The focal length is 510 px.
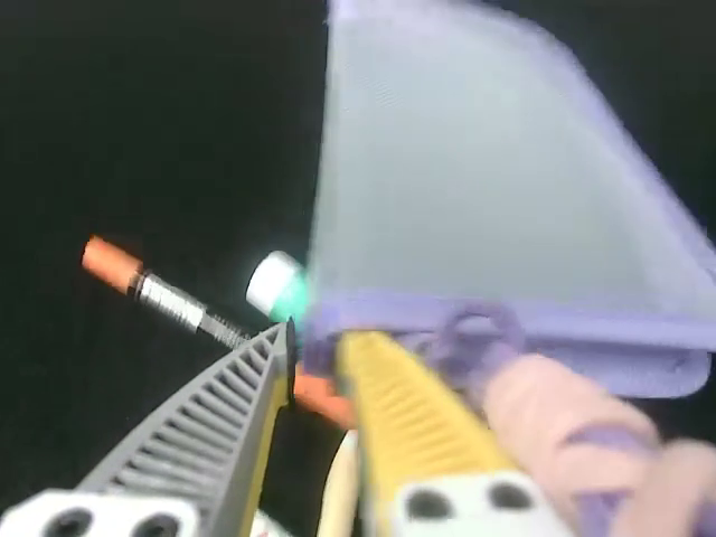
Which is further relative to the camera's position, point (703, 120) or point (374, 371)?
point (703, 120)

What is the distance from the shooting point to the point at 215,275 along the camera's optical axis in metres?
0.226

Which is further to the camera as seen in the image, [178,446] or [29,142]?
[29,142]

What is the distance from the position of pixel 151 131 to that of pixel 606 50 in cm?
27.0

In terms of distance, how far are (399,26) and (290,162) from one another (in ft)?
0.384

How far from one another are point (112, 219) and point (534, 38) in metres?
0.262

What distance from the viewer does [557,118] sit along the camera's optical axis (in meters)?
0.268

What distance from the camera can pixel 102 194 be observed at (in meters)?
0.250

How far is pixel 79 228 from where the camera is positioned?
9.38 inches

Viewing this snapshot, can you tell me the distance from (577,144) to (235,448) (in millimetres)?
237

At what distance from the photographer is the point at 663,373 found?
0.522ft

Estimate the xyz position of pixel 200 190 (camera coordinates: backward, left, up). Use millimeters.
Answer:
(-251, 71, 35)

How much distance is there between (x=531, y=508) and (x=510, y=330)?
69mm

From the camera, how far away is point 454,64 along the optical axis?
11.33 inches

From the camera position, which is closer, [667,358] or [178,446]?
[178,446]

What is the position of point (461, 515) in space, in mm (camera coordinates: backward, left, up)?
(-72, -16, -35)

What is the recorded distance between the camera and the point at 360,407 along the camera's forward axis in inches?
3.99

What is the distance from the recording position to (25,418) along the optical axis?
0.632 ft

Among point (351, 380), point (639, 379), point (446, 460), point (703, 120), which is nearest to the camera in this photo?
point (446, 460)

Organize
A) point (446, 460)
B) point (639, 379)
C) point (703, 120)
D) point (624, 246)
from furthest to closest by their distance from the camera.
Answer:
point (703, 120), point (624, 246), point (639, 379), point (446, 460)

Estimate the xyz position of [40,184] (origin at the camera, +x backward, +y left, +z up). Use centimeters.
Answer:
(-25.3, 15.1, 3.8)

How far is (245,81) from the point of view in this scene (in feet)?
0.965
